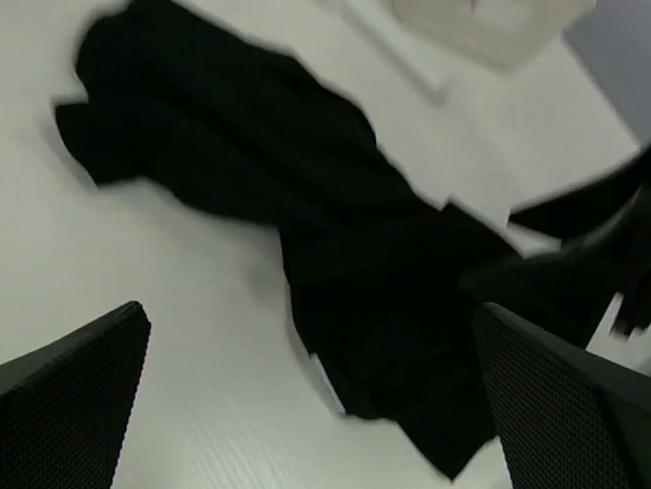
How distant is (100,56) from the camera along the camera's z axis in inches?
18.11

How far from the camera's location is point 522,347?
11.8cm

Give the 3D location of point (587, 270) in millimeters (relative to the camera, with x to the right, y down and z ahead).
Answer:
(132, 13, 280)

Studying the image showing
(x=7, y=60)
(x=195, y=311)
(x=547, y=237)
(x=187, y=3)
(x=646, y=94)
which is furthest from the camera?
(x=646, y=94)

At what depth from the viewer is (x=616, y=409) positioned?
0.266 feet

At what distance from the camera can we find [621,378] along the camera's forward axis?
0.093 m

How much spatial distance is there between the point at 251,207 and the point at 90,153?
0.431ft

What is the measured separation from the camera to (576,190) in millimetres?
366

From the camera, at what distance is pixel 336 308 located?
0.446 metres

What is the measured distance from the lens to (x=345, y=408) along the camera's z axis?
17.02 inches

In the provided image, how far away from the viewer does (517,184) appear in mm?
609

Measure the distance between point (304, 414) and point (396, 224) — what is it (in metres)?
0.164

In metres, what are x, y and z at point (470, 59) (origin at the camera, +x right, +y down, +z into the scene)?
(0.174, -0.221, 0.665)

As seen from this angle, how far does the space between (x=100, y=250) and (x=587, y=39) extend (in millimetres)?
735

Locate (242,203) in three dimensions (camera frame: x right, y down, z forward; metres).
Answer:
(-0.063, -0.032, 0.425)

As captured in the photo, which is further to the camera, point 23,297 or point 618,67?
point 618,67

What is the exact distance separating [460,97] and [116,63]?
0.372m

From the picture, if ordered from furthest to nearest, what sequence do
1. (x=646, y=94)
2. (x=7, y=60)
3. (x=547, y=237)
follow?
1. (x=646, y=94)
2. (x=7, y=60)
3. (x=547, y=237)

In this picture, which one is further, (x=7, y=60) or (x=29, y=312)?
(x=7, y=60)

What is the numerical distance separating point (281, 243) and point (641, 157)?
0.850 feet

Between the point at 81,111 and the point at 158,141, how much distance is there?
0.062 metres

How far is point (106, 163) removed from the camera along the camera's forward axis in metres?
0.428
